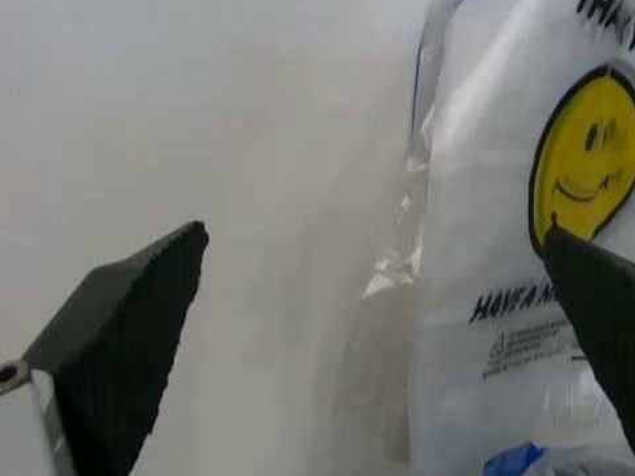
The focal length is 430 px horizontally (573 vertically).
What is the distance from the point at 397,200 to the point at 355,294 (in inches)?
2.66

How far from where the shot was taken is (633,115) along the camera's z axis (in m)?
0.33

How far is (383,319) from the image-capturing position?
0.32 metres

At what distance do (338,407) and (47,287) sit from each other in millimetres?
236

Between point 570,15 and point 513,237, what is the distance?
4.26 inches

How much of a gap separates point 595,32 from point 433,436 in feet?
0.74

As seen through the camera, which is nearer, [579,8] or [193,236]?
[193,236]

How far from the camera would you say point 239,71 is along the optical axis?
27.7 centimetres

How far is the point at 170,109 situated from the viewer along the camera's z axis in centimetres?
27.5

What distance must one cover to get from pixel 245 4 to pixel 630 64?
0.29 m

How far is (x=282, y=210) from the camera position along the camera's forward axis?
1.038 ft

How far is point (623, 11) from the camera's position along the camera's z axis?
0.28 m

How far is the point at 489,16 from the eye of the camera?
25.4cm

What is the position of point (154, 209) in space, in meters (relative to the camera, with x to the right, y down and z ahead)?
(-0.107, -0.014, 0.294)

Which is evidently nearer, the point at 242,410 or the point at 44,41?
the point at 44,41

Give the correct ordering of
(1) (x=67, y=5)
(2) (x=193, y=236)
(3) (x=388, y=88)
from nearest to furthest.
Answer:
(2) (x=193, y=236)
(1) (x=67, y=5)
(3) (x=388, y=88)

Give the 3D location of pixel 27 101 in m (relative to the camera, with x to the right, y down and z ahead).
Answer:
(-0.165, -0.058, 0.255)

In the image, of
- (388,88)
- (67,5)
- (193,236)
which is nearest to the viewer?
(193,236)

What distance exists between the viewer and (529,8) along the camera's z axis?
24.8cm

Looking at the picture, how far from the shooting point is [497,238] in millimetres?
279

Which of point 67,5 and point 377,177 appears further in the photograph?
point 377,177

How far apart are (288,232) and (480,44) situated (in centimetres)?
16.0

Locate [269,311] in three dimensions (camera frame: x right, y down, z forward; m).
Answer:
(-0.037, 0.043, 0.342)
